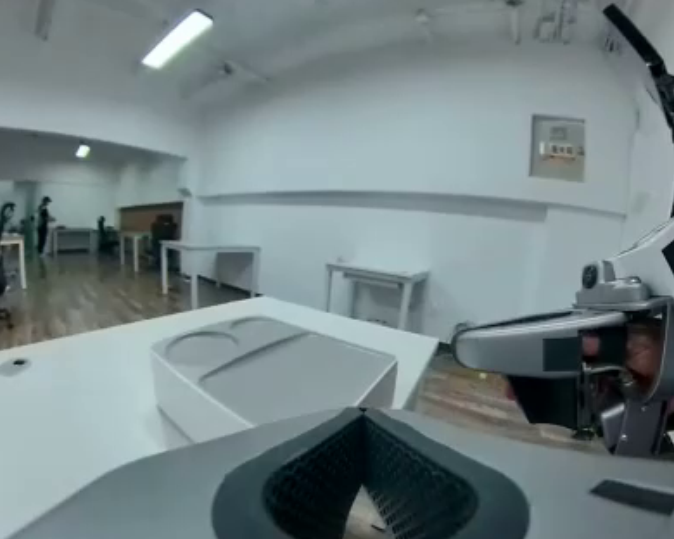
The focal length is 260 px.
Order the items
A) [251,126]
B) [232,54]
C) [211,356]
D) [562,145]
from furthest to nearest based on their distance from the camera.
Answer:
[251,126], [232,54], [562,145], [211,356]

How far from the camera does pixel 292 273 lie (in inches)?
125.95

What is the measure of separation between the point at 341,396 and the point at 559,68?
9.636ft

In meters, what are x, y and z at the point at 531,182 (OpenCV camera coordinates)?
(1.568, -0.733, 1.757)

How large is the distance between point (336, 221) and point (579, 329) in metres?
2.779

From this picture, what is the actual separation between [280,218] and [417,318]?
2.025m

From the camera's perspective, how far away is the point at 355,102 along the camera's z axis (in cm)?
252.2

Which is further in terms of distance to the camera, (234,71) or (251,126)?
(251,126)

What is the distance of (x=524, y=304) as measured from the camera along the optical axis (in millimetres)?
1909

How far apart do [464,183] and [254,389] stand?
2334 millimetres

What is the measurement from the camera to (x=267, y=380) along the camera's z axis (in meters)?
0.243

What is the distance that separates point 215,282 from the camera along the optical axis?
4.098 metres

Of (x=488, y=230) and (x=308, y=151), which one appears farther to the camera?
(x=308, y=151)

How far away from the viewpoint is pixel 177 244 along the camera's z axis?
10.306 feet

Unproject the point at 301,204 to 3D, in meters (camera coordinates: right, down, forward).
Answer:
(-0.423, -0.768, 3.062)

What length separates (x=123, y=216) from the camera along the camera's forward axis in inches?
170.60

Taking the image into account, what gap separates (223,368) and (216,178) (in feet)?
13.808

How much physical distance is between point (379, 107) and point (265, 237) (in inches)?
81.85

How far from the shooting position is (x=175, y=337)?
0.307 meters

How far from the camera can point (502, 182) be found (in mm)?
1888

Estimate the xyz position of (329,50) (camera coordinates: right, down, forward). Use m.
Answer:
(-0.131, -2.464, 2.480)

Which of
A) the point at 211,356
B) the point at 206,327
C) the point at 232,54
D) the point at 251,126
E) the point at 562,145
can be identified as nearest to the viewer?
the point at 211,356

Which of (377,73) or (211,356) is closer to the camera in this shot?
(211,356)
